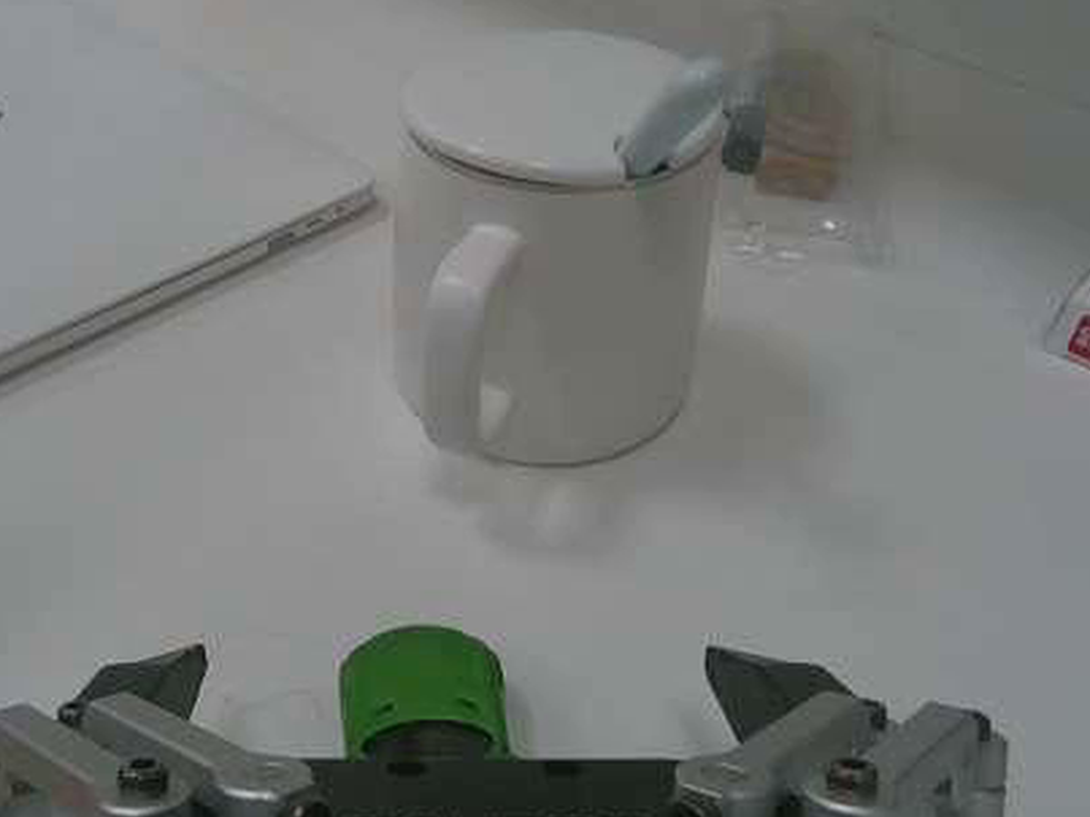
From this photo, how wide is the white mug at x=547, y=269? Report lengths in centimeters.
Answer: Approx. 8.5 centimeters.
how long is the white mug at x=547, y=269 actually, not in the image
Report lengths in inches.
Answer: Approx. 4.8 inches.
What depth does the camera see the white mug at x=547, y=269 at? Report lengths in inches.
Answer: Approx. 10.3 inches.
